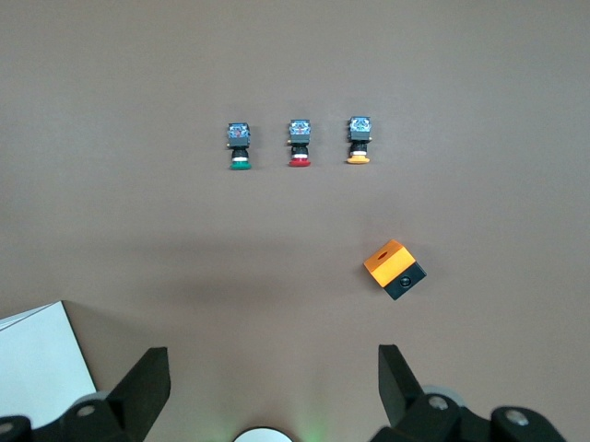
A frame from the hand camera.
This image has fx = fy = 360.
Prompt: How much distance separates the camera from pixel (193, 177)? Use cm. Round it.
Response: 66 centimetres

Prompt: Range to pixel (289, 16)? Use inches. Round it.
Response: 24 inches

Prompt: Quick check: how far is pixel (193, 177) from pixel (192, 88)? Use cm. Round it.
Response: 16 centimetres

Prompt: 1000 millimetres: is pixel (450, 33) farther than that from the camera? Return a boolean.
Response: false

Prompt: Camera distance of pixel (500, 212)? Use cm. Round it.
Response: 66 centimetres

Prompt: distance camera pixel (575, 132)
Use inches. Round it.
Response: 25 inches

